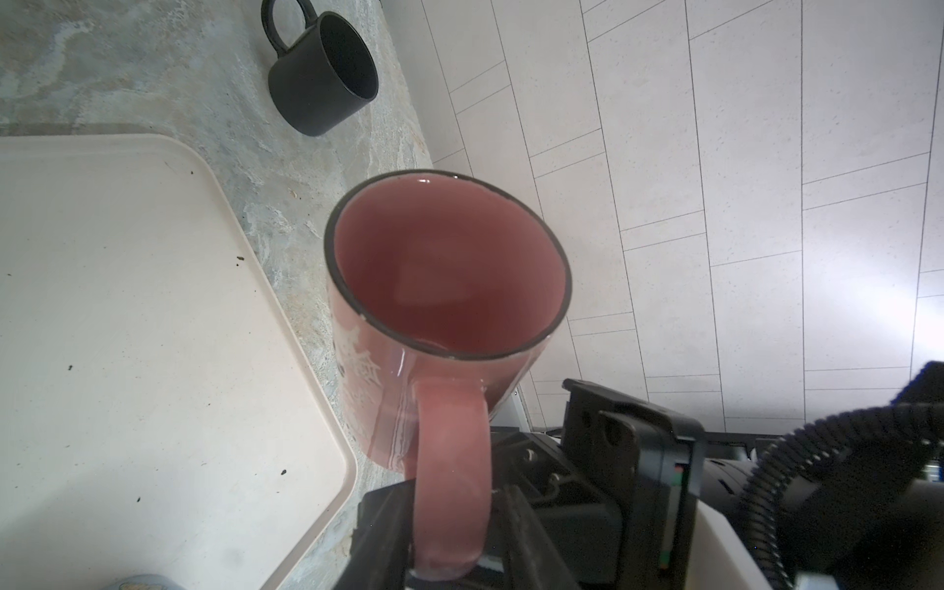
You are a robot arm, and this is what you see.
Operator: Is a leftward sweep from the image centre the one that risks meeting the beige tray near column 162, row 396?
Robot: yes
Operator: Which side of the black mug is its far side from the gripper, right or left, as the camera sees it?
Robot: left
Operator: To slide the black mug to the nearest side edge of the photo, which way should it move, left or right?
Robot: left
